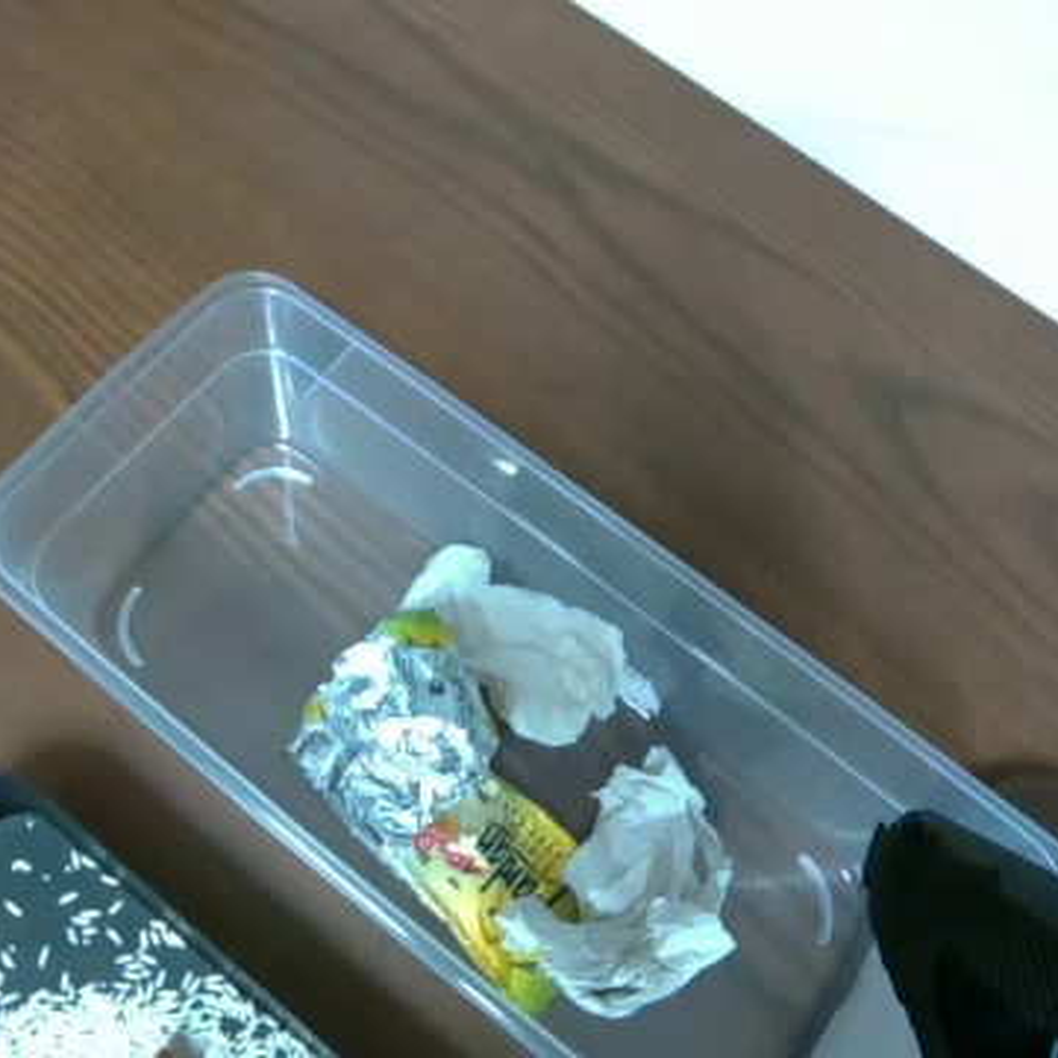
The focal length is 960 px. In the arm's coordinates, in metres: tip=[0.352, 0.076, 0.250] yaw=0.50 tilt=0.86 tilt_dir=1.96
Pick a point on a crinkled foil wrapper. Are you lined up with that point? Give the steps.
Crinkled foil wrapper: pixel (395, 745)
Where the gripper would land if lowered vertically: (319, 913)
Error right in the image: about 0.020 m
Error up in the image: about 0.052 m
Image right, in the arm's axes = (cos(yaw), sin(yaw)) = (cos(0.50), sin(0.50)) = (0.878, 0.479)
Image up, in the arm's axes = (-sin(yaw), cos(yaw)) = (-0.479, 0.878)
Move = error right * image right + error up * image up = 0.020 * (0.878, 0.479) + 0.052 * (-0.479, 0.878) = (-0.007, 0.055) m
Target = tip + move = (0.352, 0.076) + (-0.007, 0.055) = (0.345, 0.131) m
Distance to move = sqrt((-0.007)^2 + 0.055^2) = 0.055 m
Lined up (within 0.02 m)? 0.055 >= 0.02, so no
